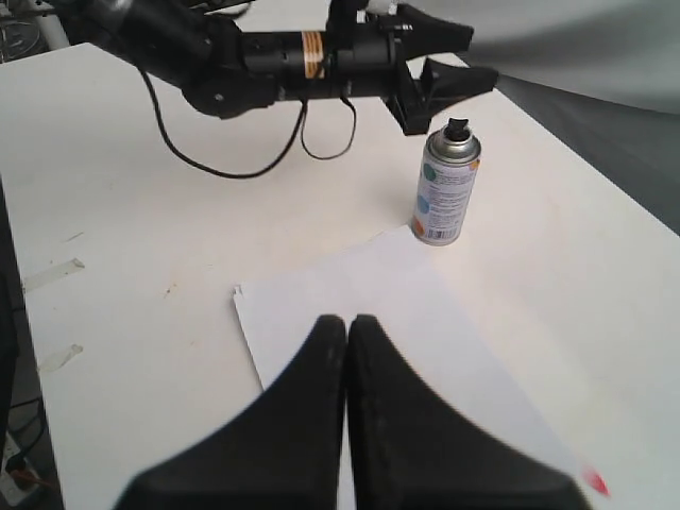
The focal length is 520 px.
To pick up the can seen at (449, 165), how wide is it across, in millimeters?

57 millimeters.

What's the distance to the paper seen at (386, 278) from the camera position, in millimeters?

599 millimeters.

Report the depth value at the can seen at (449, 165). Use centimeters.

54.4 centimeters.

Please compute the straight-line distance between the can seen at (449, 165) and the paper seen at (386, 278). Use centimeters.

14.8 centimeters.

